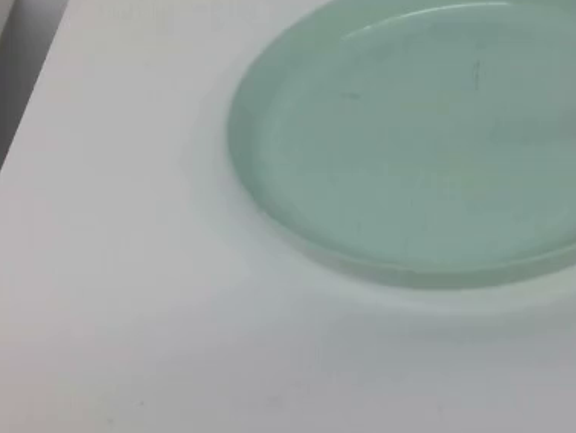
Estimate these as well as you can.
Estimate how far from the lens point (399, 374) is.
Somewhere near 12.7 in.
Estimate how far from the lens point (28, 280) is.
Somewhere near 15.4 in.
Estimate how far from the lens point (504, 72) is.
Somewhere near 17.1 in.
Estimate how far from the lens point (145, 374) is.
Somewhere near 13.5 in.
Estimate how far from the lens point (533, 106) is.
Somewhere near 16.2 in.
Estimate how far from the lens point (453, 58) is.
Somewhere near 17.6 in.
